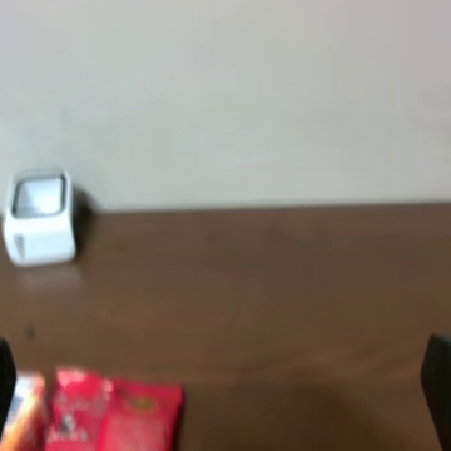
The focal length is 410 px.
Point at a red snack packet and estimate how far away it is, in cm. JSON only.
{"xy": [142, 415], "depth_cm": 32.3}
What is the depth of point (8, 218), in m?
0.54
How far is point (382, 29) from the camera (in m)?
0.55
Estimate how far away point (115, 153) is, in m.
0.64
